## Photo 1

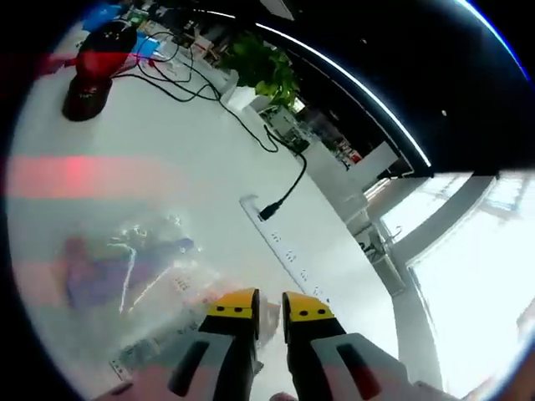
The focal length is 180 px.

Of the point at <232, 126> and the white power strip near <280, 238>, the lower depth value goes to the white power strip near <280, 238>.
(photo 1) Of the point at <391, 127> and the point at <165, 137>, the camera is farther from the point at <391, 127>.
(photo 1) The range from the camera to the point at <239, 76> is 50.8 cm.
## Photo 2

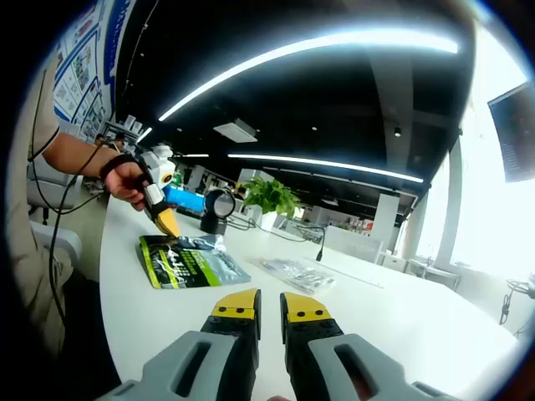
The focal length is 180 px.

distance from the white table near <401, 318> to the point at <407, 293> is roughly 23.1 cm
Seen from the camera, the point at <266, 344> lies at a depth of 12.4 cm.
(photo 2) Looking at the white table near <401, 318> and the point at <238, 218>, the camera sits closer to the white table near <401, 318>.
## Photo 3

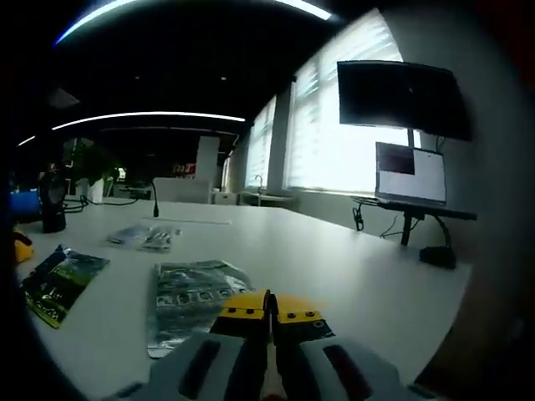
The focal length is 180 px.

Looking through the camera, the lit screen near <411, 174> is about 55.4 cm away.
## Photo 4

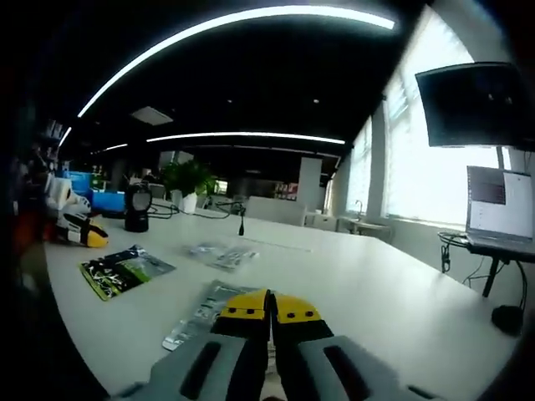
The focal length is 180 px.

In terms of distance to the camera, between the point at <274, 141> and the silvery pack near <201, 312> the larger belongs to the point at <274, 141>.
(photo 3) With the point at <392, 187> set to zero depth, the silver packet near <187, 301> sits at -46.0 cm.
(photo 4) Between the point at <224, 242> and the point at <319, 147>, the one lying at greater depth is the point at <319, 147>.
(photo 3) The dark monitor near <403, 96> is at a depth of 47.8 cm.
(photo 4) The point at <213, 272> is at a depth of 28.2 cm.
